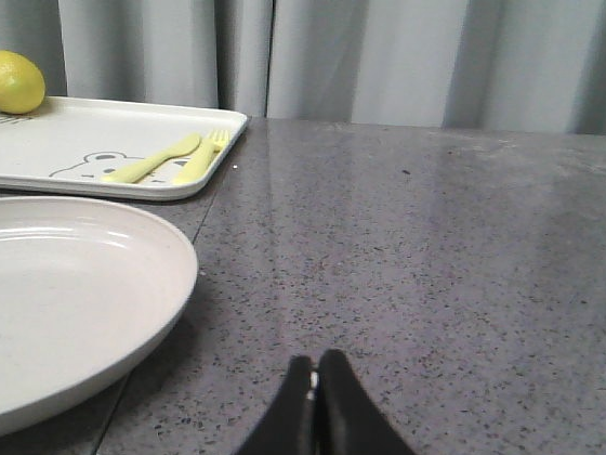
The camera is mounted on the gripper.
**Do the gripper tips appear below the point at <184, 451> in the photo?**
No.

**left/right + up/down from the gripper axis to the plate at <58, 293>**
You'd move 140 millimetres left and 53 millimetres down.

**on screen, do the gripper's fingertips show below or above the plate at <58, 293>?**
In the image, the gripper's fingertips are below the plate at <58, 293>.

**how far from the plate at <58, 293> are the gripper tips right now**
About 220 millimetres straight-line.

